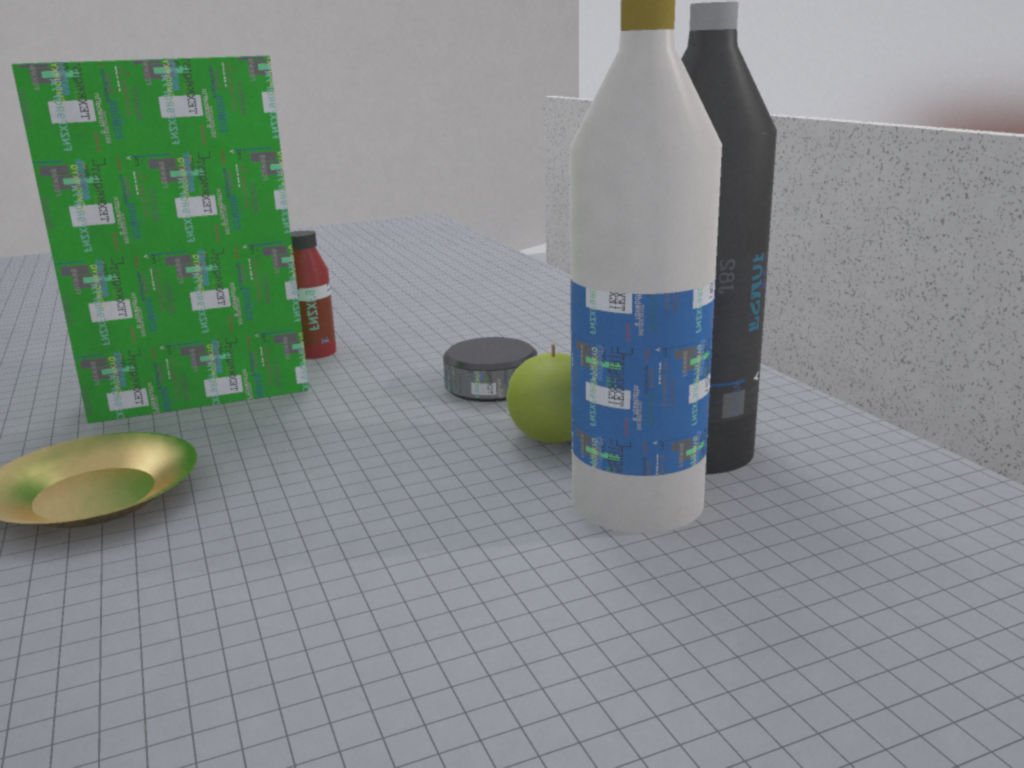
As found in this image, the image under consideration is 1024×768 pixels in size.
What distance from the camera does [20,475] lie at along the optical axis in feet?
2.101

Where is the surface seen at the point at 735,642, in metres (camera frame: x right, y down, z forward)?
(0.114, 0.132, 0.460)

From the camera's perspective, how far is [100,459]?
0.674 meters

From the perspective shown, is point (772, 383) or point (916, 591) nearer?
point (916, 591)

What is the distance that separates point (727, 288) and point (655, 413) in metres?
0.113

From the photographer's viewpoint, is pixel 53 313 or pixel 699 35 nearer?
pixel 699 35

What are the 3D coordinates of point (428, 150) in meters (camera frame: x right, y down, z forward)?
(-0.462, -1.291, 4.973)

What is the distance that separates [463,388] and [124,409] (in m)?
0.290

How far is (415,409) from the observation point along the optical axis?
772mm

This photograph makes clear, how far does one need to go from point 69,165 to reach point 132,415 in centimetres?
21.2

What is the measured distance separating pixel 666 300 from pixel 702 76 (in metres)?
0.158

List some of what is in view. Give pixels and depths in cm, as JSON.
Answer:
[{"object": "bottle", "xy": [642, 284], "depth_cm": 51.0}]

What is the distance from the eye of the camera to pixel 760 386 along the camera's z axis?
2.619ft

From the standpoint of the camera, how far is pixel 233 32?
394.7 cm

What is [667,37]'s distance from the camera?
49.3cm

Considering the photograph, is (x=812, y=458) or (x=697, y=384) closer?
(x=697, y=384)

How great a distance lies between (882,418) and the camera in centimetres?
102.8

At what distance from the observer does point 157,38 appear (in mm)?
3697
